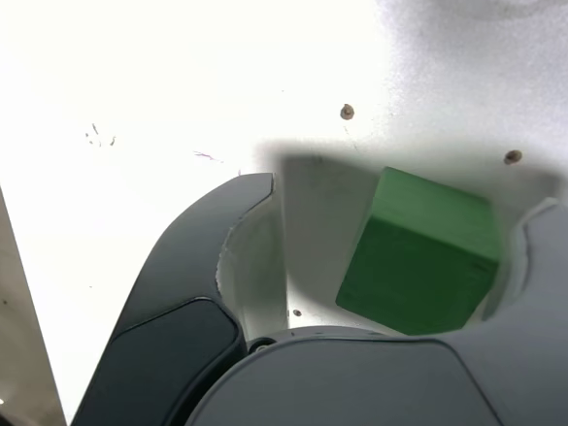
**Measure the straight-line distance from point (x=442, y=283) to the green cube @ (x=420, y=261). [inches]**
That's roughly 0.4 inches.

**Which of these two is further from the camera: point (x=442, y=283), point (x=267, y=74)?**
Point (x=267, y=74), I'd say.

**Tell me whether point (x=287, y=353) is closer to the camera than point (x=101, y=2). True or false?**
True.

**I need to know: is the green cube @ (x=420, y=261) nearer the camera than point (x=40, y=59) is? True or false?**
True.

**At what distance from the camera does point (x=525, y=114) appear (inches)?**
About 4.8 inches from the camera.

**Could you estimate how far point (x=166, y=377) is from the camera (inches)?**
Roughly 2.4 inches.

